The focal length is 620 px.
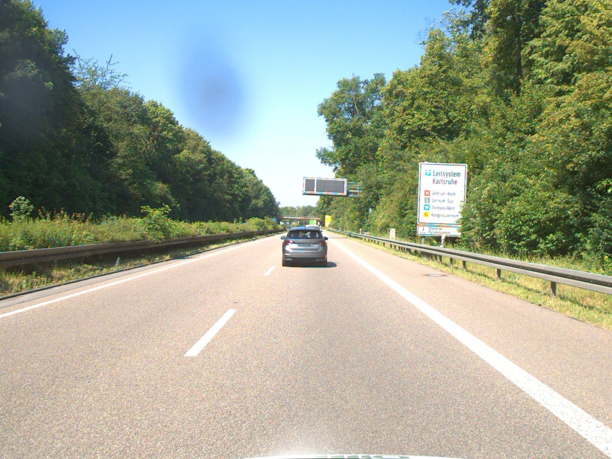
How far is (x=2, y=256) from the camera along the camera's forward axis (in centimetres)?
1333

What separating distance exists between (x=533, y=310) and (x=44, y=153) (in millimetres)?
52875

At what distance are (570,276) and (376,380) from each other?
7761mm

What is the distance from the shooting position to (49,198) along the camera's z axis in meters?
55.4

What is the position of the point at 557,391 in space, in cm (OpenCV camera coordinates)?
(236, 145, 573)

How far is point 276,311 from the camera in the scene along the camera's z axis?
10843mm

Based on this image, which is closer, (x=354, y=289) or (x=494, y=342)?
(x=494, y=342)

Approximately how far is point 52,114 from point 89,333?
60.9 meters

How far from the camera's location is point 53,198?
186ft

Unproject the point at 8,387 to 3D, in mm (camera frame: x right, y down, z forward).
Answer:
(-2789, 1410, 5900)

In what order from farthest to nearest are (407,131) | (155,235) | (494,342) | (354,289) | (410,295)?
(407,131), (155,235), (354,289), (410,295), (494,342)

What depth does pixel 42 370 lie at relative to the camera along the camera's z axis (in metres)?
6.57

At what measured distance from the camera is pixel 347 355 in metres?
7.27

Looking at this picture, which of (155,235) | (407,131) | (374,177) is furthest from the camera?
(374,177)

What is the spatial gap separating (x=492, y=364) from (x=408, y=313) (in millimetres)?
4006

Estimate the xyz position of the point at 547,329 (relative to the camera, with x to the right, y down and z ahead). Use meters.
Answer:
(3.66, 1.44, 9.27)

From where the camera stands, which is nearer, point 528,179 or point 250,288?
point 250,288

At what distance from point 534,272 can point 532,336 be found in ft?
19.6

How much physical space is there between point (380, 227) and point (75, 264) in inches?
1678

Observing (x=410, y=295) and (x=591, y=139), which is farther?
(x=591, y=139)

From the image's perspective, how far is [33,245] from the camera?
16.0 metres

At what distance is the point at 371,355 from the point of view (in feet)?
23.9

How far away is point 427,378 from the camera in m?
6.18
